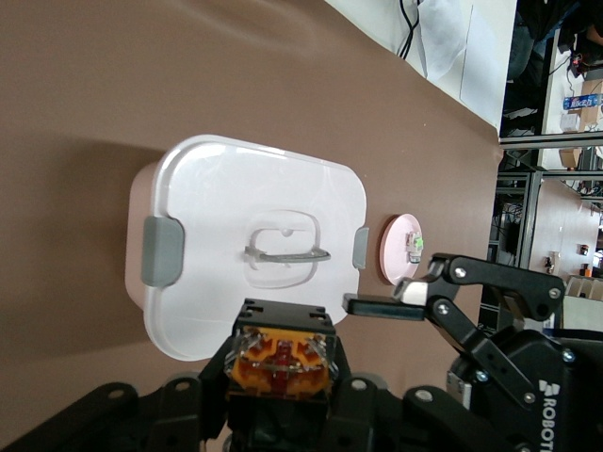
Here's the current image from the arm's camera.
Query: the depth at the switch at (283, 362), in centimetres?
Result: Approx. 12.1 centimetres
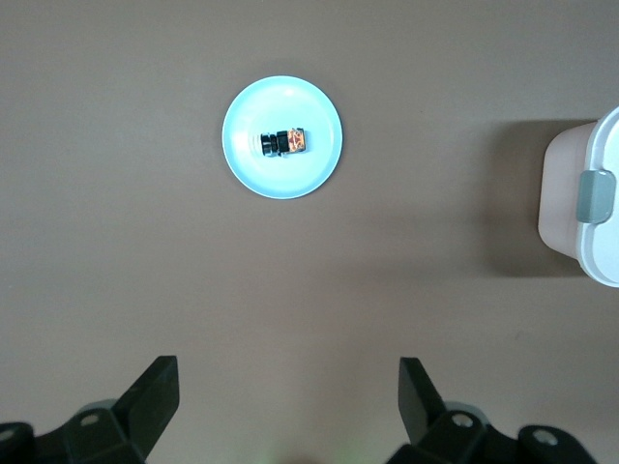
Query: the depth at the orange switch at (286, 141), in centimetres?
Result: Approx. 57.4 centimetres
